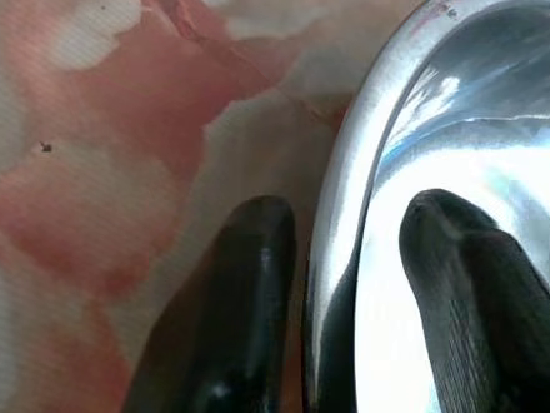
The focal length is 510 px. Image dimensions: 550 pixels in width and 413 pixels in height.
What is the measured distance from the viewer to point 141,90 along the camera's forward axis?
0.379 feet

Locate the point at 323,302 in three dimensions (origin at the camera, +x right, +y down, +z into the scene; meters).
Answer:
(0.007, 0.014, 0.077)

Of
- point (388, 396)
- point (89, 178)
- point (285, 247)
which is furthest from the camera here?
point (388, 396)

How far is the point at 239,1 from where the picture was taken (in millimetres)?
132

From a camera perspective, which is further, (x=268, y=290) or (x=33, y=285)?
(x=33, y=285)

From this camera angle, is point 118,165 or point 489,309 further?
point 118,165

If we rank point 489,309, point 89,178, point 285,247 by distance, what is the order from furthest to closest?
1. point 89,178
2. point 285,247
3. point 489,309

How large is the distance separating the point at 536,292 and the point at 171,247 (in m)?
0.07

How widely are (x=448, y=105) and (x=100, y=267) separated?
0.327 feet

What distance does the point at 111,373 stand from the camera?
10.1 cm

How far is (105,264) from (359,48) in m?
0.09

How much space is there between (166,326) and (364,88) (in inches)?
2.11

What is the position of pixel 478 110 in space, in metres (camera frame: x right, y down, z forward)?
(0.061, -0.029, 0.147)

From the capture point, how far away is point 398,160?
0.14 meters

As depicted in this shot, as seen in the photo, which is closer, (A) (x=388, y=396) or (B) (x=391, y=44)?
(B) (x=391, y=44)

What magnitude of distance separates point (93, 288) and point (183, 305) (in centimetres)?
3.5

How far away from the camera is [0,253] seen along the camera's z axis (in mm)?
97

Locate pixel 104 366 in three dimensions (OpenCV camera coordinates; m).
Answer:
(-0.032, 0.030, 0.101)

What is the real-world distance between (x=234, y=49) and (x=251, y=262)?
0.07m

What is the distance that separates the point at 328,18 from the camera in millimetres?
145

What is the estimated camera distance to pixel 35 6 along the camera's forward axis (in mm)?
109

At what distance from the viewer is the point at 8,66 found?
4.07 inches

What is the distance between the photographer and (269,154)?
127mm
